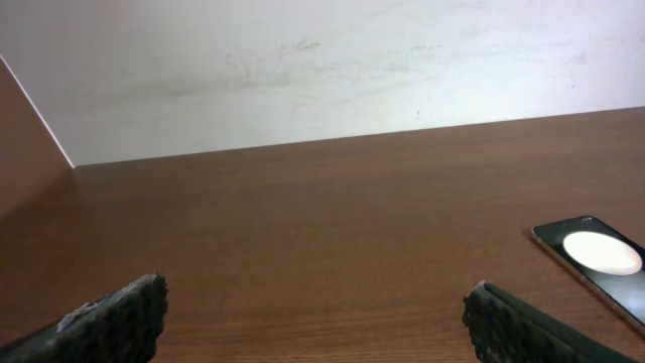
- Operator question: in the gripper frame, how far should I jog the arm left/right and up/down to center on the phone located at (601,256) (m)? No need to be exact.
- Right: 0.25 meters; down: 0.11 meters.
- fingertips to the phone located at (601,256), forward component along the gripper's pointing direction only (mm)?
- 161 millimeters.
